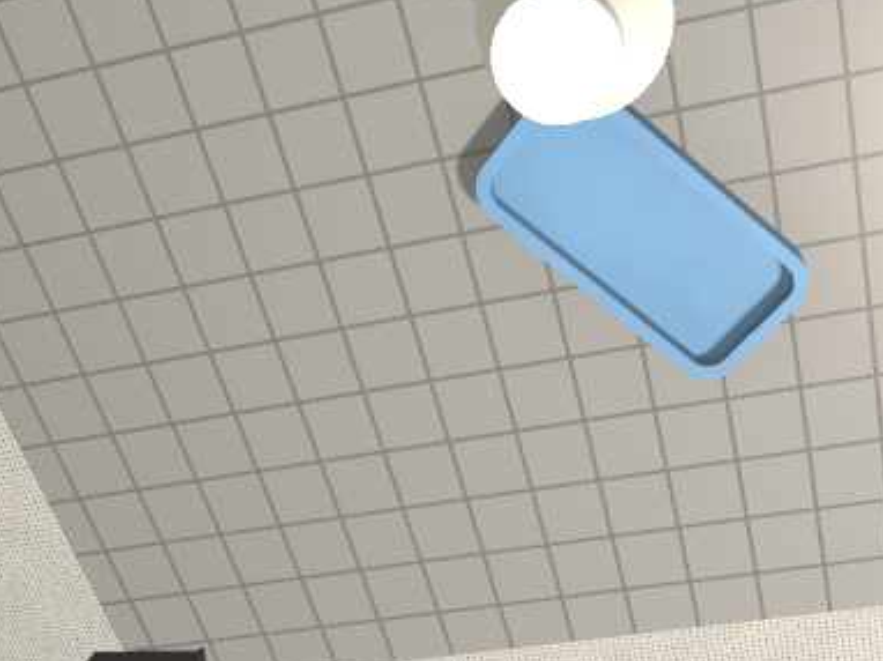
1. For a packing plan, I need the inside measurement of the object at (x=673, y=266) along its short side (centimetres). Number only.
5.4
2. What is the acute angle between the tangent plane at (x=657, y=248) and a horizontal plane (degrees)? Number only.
0
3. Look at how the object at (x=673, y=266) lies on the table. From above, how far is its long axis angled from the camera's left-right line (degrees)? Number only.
36
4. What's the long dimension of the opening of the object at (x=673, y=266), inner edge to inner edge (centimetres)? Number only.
11.9
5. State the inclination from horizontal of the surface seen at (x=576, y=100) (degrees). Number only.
0
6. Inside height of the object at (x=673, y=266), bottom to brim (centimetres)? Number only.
0.9
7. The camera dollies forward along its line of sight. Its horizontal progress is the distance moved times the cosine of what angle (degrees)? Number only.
63
